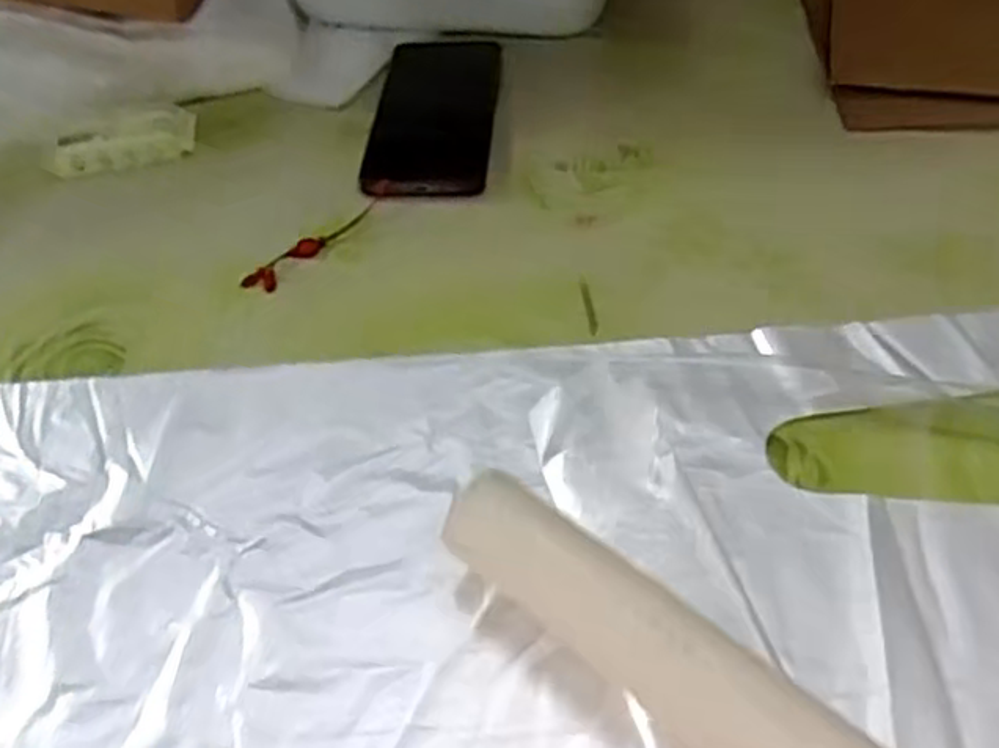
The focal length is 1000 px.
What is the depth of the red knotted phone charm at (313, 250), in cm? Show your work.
Opposite edges: (242, 288), (375, 200)
Actual size across the view ≈ 9.2 cm
Apparent size = √((375 − 242)² + (288 − 200)²) = 159 px
Depth = focal length × actual size ÷ apparent size = 1000 × 9.2 ÷ 159 = 57.9 cm
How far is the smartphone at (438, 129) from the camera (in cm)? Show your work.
Opposite edges: (430, 43), (430, 197)
Actual size across the view ≈ 10.0 cm
Apparent size = 197 − 43 = 154 px
Depth = focal length × actual size ÷ apparent size = 1000 × 10.0 ÷ 154 = 64.9 cm
